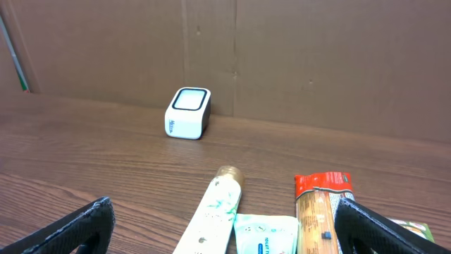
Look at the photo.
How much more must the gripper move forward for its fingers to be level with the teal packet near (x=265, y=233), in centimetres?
12.1 centimetres forward.
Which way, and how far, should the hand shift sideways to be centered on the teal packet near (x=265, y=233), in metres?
Probably 0.049 metres to the right.
